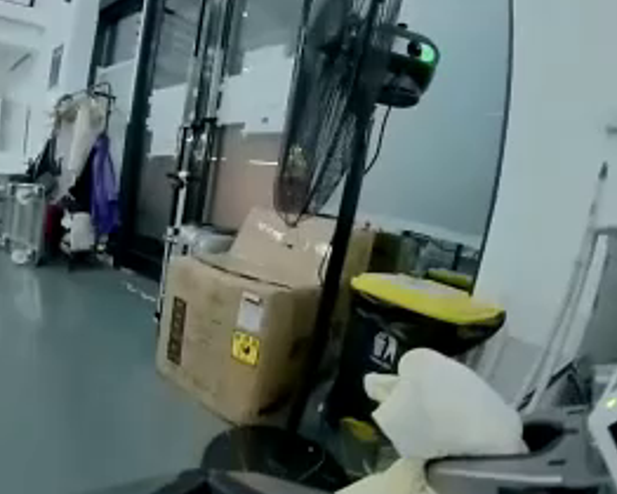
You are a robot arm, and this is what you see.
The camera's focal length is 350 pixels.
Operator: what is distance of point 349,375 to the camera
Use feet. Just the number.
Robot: 4.0
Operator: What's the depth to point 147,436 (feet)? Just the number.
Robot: 2.9
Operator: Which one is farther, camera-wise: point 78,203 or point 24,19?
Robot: point 24,19
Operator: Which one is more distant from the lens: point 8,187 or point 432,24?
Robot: point 8,187
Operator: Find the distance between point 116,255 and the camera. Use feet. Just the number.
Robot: 9.3
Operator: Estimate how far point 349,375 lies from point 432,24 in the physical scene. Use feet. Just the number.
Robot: 5.5
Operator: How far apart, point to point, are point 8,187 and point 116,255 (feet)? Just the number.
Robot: 4.4
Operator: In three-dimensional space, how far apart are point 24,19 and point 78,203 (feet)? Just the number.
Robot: 10.0
